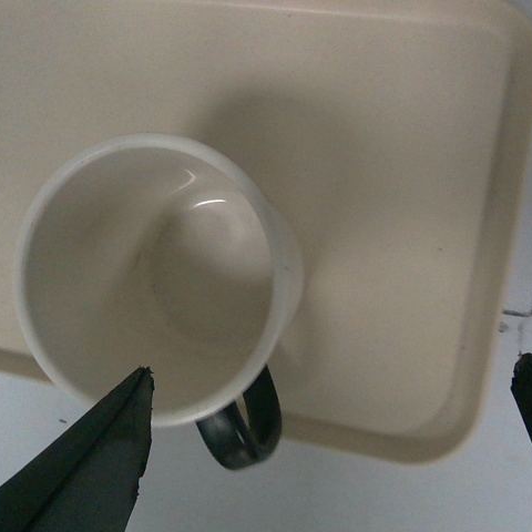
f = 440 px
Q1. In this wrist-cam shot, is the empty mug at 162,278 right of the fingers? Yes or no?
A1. No

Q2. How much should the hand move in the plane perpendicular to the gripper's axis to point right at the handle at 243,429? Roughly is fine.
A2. 0.02 m to the left and 0.06 m down should do it.

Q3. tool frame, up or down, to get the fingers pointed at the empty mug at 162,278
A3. In the gripper's own frame, pointing straight at the empty mug at 162,278 requires the gripper to move down.

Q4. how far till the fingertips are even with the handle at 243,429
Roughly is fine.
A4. Something like 0.03 m.

